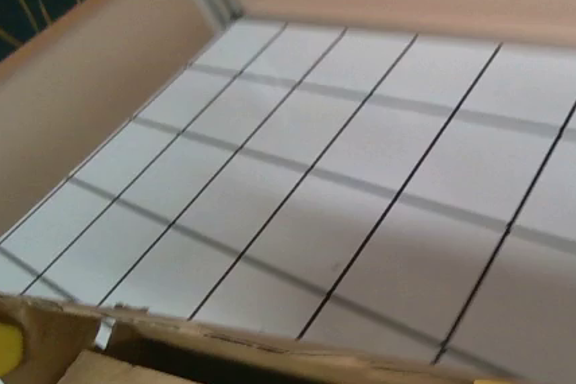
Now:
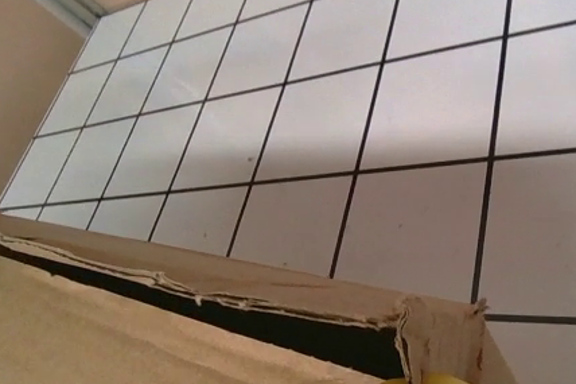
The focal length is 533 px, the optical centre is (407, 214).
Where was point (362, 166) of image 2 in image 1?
[454, 344]
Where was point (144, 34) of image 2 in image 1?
[274, 60]
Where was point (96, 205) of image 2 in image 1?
[164, 229]
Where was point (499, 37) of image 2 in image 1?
out of view
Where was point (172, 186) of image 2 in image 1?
[247, 252]
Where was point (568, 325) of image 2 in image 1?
out of view
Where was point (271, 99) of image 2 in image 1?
[379, 205]
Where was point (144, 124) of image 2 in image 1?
[241, 163]
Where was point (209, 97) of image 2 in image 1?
[315, 168]
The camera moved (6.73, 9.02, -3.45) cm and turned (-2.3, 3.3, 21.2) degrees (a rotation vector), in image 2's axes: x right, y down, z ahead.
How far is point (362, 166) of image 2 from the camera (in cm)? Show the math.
Match in image 1: (454, 344)
Lens distortion: small
With the camera's turn undone = (454, 344) rotated by (2.3, -3.3, -21.2) degrees = (463, 302)
Shift in y = 302 - 166 = 136 px
Pixels from centre = 302 - 214 = 88 px
Depth = (focal length × move down - pixels from centre × move ahead) / shift = (533 × 9.02 - 88 × (-3.45)) / 136 = (4807.66 - (-303.6)) / 136 = 5111.26 / 136 = 37.6 cm
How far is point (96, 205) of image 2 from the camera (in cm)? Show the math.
Match in image 1: (164, 229)
Lens distortion: small
With the camera's turn undone = (164, 229) rotated by (2.3, -3.3, -21.2) degrees = (146, 303)
Shift in y = 303 - 205 = 98 px
Pixels from centre = 303 - 214 = 89 px
Depth = (focal length × move down - pixels from centre × move ahead) / shift = (533 × 9.02 - 89 × (-3.45)) / 98 = (4807.66 - (-307.05)) / 98 = 5114.71 / 98 = 52.2 cm
